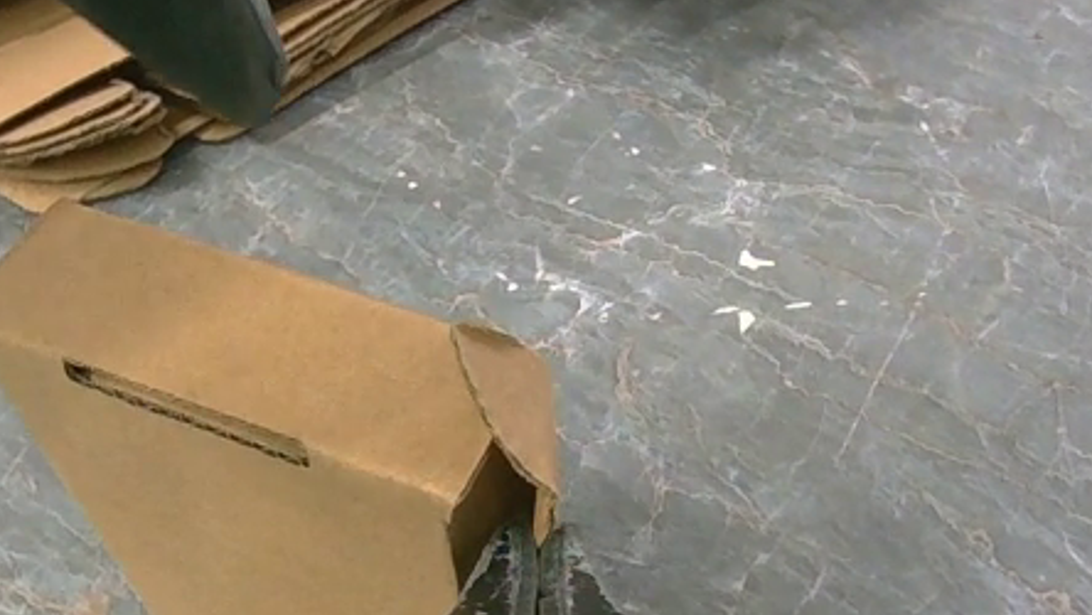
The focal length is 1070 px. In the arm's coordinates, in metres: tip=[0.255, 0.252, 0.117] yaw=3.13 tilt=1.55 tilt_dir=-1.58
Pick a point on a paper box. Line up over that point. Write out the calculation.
Paper box: pixel (298, 434)
Spot straight below the gripper: (539, 545)
Offset right in the picture ≈ -0.030 m
Offset up in the picture ≈ 0.004 m
Picture right, in the arm's axes = (cos(yaw), sin(yaw)) = (cos(3.13), sin(3.13)) = (-1.000, 0.012)
Picture up, in the arm's axes = (-sin(yaw), cos(yaw)) = (-0.012, -1.000)
Move = offset right × picture right + offset up × picture up = -0.030 × (-1.000, 0.012) + 0.004 × (-0.012, -1.000) = (0.030, -0.004) m
New position = tip + move = (0.255, 0.252) + (0.030, -0.004) = (0.285, 0.248) m
Distance to move = √(0.030² + (-0.004)²) = 0.030 m
Already lined up (within 0.02 m)? 0.030 ≥ 0.02, so no
